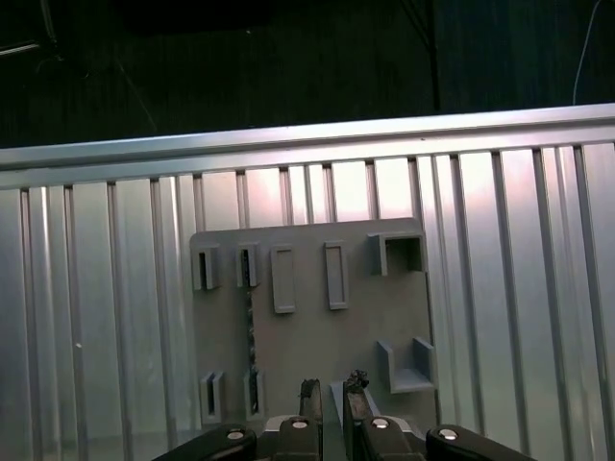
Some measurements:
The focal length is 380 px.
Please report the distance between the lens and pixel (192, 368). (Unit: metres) roughly 0.339 m
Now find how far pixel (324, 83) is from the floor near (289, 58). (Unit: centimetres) roughly 13.5 cm
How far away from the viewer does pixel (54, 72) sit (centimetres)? roughly 117.5 cm
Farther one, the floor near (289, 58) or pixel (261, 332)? the floor near (289, 58)
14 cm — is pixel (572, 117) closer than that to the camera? no
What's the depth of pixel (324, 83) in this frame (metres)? roughly 1.189 m
